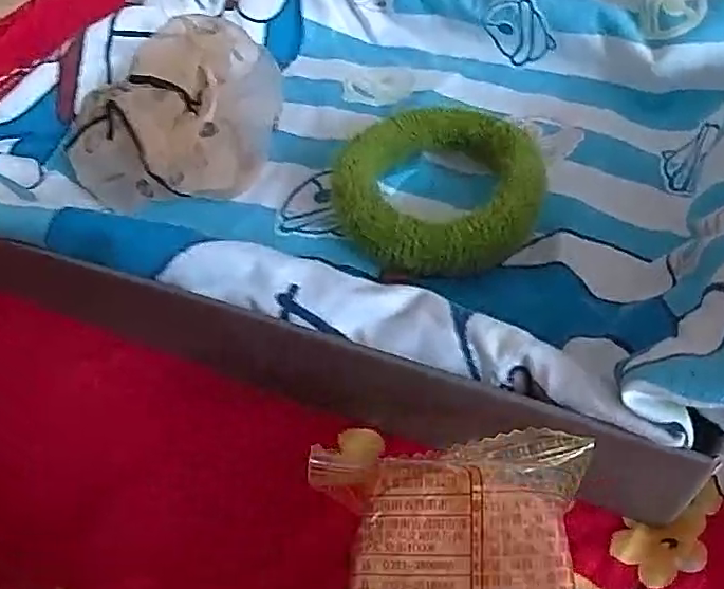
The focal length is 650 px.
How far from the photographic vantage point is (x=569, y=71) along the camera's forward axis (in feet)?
0.917

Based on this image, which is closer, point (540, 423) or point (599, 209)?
point (540, 423)

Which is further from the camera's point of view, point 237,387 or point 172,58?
point 172,58

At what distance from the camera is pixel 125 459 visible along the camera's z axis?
174 millimetres

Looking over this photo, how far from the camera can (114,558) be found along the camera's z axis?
15.3cm

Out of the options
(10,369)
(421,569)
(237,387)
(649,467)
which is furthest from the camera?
(10,369)

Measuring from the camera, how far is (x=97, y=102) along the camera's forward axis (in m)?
0.234

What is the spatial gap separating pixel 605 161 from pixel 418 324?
0.129 metres

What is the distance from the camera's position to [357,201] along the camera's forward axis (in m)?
0.208

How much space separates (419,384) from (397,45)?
22.6 cm

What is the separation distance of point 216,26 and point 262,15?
9.3cm

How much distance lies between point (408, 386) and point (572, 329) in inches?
2.28

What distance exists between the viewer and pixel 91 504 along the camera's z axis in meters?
0.166

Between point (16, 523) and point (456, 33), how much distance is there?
0.277 meters

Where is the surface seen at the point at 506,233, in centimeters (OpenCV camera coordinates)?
(4.3, -1.9, 19.4)

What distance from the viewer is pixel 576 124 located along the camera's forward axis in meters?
0.253

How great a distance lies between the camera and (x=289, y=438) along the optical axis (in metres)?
0.172

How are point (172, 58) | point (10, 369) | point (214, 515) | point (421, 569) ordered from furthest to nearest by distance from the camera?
point (172, 58), point (10, 369), point (214, 515), point (421, 569)

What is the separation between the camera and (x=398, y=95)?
280 millimetres

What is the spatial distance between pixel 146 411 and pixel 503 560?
126 millimetres

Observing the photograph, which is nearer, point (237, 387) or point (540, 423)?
point (540, 423)

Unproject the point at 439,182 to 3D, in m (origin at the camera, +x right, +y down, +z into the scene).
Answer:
(0.027, -0.041, 0.233)

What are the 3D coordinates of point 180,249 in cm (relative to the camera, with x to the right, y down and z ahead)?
(-4.9, -1.4, 17.2)
